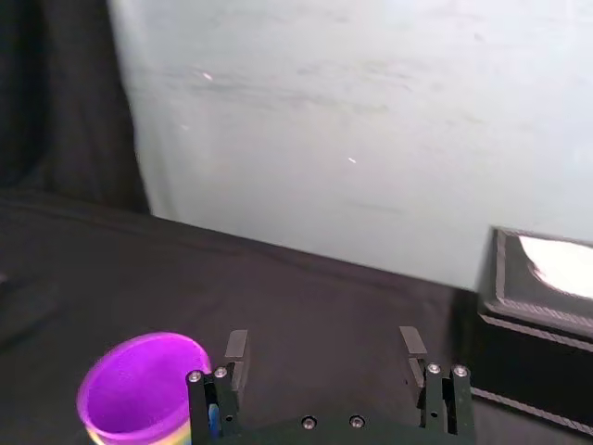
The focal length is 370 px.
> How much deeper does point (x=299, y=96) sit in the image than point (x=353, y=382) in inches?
14.2
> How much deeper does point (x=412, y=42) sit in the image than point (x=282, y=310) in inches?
6.3
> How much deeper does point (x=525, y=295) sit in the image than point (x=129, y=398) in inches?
1.7
